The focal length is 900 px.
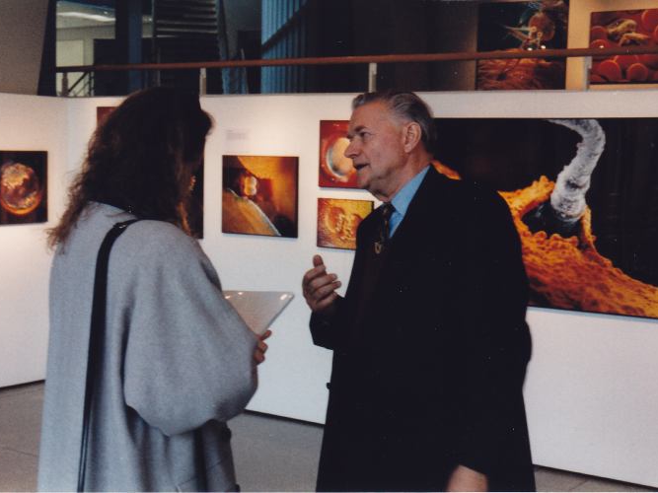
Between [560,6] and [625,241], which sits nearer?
[625,241]

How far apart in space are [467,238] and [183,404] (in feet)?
2.84

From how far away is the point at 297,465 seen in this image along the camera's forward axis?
610 cm

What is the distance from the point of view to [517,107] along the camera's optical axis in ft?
19.9

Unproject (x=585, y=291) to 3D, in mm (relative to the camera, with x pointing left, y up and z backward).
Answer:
(-1670, -292, -5833)

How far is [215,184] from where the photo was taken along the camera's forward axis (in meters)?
7.54

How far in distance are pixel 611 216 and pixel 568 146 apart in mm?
533

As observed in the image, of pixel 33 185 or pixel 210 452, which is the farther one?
pixel 33 185

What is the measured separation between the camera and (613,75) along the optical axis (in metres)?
8.25

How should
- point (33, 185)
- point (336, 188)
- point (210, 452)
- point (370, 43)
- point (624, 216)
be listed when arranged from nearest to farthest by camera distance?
1. point (210, 452)
2. point (624, 216)
3. point (336, 188)
4. point (33, 185)
5. point (370, 43)

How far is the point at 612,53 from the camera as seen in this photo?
5868 mm

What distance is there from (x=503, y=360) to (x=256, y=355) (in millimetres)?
631

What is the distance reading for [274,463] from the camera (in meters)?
6.14

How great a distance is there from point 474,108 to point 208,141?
7.63ft

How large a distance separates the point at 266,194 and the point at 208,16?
3.89 metres

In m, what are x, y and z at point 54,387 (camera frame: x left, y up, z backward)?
(0.70, -0.36, -2.30)

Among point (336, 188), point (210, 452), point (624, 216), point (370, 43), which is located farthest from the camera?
point (370, 43)

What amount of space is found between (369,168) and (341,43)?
8212 mm

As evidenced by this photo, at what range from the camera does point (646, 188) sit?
5587mm

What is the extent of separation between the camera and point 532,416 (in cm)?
615

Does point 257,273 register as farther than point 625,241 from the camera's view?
Yes

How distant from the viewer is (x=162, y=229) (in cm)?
216

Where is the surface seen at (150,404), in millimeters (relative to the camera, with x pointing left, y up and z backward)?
(420, -372, -2108)
